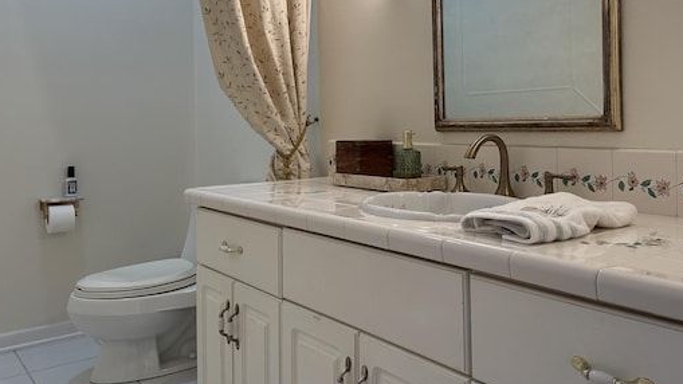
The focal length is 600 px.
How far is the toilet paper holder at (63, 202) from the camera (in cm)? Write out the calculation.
Opposite edges: (38, 204), (82, 198)
Physical size ~ 20.6 cm
Apparent size = sqrt((82 - 38)**2 + (204 - 198)**2) = 44 px
Depth = focal length * physical size / apparent size = 600 * 20.6 / 44 = 280.9 cm
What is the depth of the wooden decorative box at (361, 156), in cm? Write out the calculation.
Opposite edges: (334, 158), (394, 158)
Physical size ~ 19.2 cm
Apparent size = 394 - 334 = 60 px
Depth = focal length * physical size / apparent size = 600 * 19.2 / 60 = 192.0 cm
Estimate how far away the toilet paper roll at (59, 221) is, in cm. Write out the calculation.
Opposite edges: (46, 219), (75, 219)
Physical size ~ 13.4 cm
Apparent size = 75 - 46 = 29 px
Depth = focal length * physical size / apparent size = 600 * 13.4 / 29 = 277.2 cm
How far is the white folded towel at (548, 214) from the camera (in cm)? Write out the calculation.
Opposite edges: (465, 230), (632, 204)
Physical size ~ 30.7 cm
Apparent size = sqrt((632 - 465)**2 + (230 - 204)**2) = 169 px
Depth = focal length * physical size / apparent size = 600 * 30.7 / 169 = 109.0 cm
